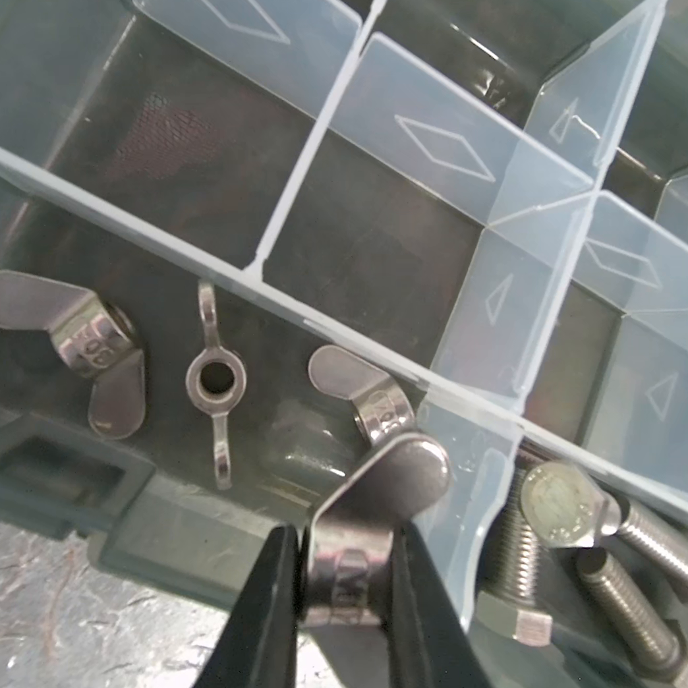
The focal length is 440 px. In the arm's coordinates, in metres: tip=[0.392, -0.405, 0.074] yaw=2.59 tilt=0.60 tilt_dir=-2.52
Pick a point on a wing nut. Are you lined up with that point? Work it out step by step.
Wing nut: pixel (368, 530)
Going straight down, the gripper lands at: (337, 554)
Gap right in the picture ~ 0.003 m
Gap up in the picture ~ 0.009 m
Picture right, in the arm's axes = (cos(yaw), sin(yaw)) = (cos(2.59), sin(2.59)) = (-0.852, 0.524)
Picture up, in the arm's axes = (-sin(yaw), cos(yaw)) = (-0.524, -0.852)
Move = gap right * picture right + gap up * picture up = 0.003 * (-0.852, 0.524) + 0.009 * (-0.524, -0.852) = (-0.007, -0.006) m
Target = tip + move = (0.392, -0.405) + (-0.007, -0.006) = (0.385, -0.411) m
Distance to move = sqrt((-0.007)**2 + (-0.006)**2) = 0.009 m
Lined up (within 0.02 m)? 0.009 < 0.02, so yes
